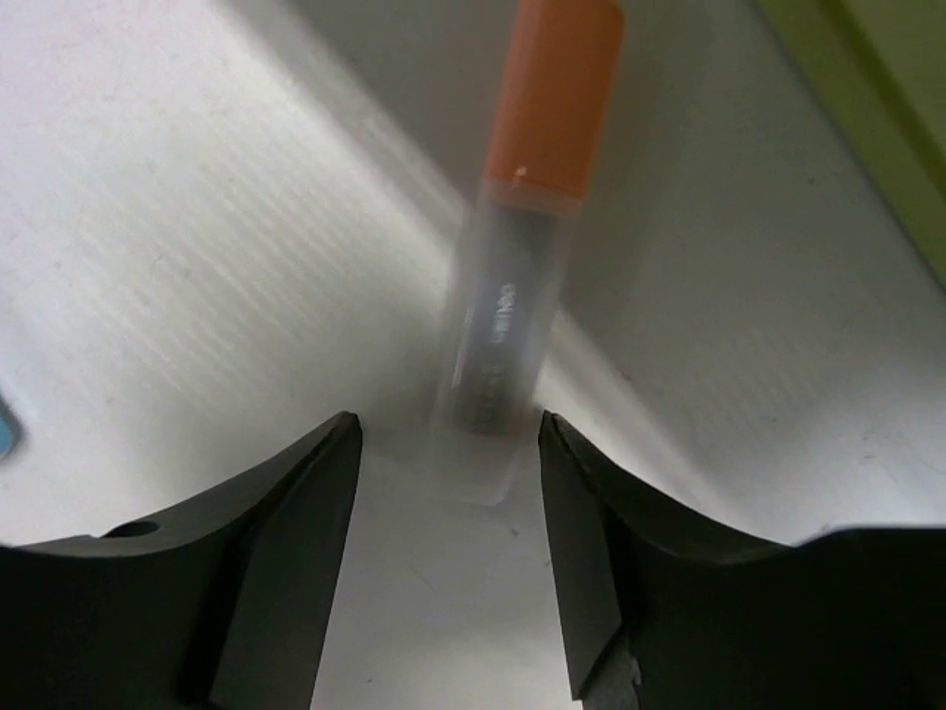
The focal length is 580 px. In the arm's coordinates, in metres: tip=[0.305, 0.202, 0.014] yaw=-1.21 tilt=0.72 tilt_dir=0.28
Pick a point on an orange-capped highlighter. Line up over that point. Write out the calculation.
Orange-capped highlighter: pixel (566, 40)
Spot straight below the gripper: (448, 427)
Offset right in the image ≈ 0.023 m
Offset up in the image ≈ 0.087 m
Image right, in the arm's axes = (cos(yaw), sin(yaw)) = (cos(-1.21), sin(-1.21)) = (0.353, -0.936)
Image up, in the arm's axes = (-sin(yaw), cos(yaw)) = (0.936, 0.353)
Move = offset right × image right + offset up × image up = 0.023 × (0.353, -0.936) + 0.087 × (0.936, 0.353) = (0.090, 0.009) m
Goal = tip + move = (0.305, 0.202) + (0.090, 0.009) = (0.395, 0.211) m
Distance to move = √(0.090² + 0.009²) = 0.090 m
Lined up before the move (within 0.02 m)? 0.090 ≥ 0.02, so no
